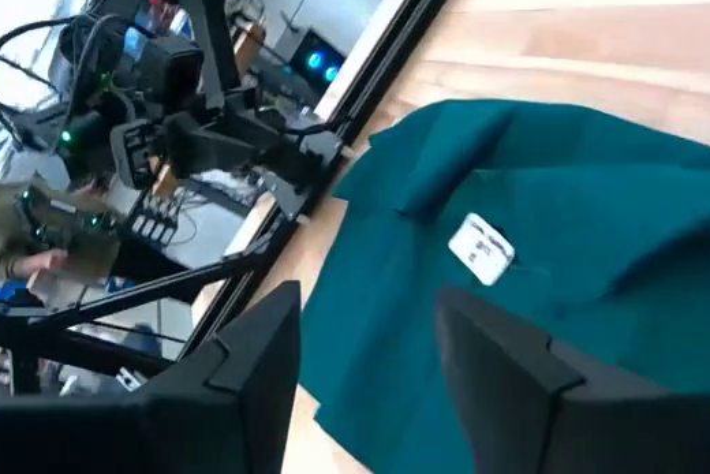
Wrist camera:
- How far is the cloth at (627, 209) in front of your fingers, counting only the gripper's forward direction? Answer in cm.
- Ignoring sideways offset, the cloth at (627, 209) is ahead of the fingertips along the approach axis by 13.0 cm.
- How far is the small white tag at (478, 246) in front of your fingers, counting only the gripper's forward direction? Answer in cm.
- Ignoring sideways offset, the small white tag at (478, 246) is ahead of the fingertips along the approach axis by 21.8 cm.
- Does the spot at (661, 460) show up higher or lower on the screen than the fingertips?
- The spot at (661, 460) is lower in the picture.
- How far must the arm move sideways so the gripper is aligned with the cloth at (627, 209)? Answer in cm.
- The off-center distance of the cloth at (627, 209) from the gripper centerline is 15.0 cm to the right.
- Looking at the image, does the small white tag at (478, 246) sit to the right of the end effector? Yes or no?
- yes
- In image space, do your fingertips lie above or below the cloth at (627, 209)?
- In the image, the fingertips are below the cloth at (627, 209).
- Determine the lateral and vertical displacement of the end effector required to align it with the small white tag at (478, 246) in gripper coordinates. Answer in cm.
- The alignment correction needed for the small white tag at (478, 246) in the gripper frame is 10.4 cm to the right and 7.9 cm down.
